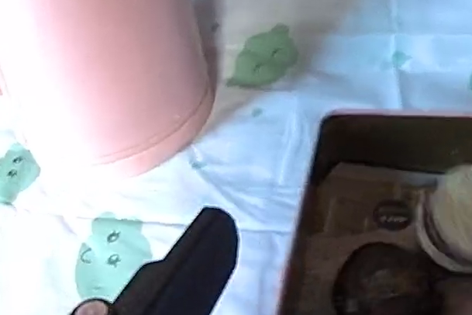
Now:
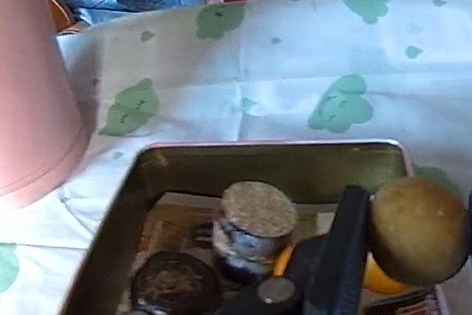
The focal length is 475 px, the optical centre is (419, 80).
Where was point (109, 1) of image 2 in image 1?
out of view
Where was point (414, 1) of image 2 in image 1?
out of view
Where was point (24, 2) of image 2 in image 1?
out of view
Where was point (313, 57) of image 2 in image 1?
[470, 12]
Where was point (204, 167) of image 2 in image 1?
[394, 136]
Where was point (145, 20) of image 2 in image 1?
out of view
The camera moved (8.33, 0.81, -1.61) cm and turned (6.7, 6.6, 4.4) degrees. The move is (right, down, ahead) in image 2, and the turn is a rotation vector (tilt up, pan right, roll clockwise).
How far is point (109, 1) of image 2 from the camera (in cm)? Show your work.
Same point in image 1: out of view, so can't triangulate
Depth ≈ 110.8 cm
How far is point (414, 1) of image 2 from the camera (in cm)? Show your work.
Same point in image 1: out of view, so can't triangulate
Depth ≈ 43.2 cm
